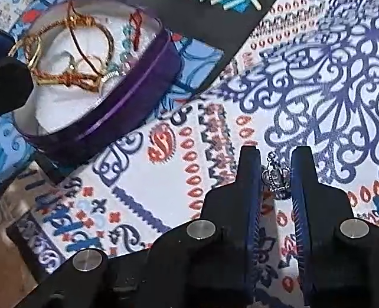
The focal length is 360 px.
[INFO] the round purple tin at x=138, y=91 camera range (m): 0.19
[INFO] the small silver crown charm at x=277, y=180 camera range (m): 0.13
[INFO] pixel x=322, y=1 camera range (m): 0.20
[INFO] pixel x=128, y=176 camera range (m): 0.15
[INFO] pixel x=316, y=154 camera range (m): 0.13
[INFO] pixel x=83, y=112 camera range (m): 0.17
